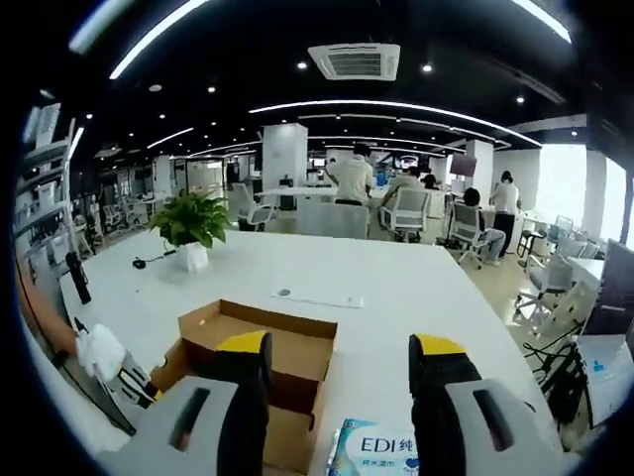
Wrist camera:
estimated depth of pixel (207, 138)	4724 mm
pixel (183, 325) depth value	317 mm
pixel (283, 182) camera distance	5039 mm
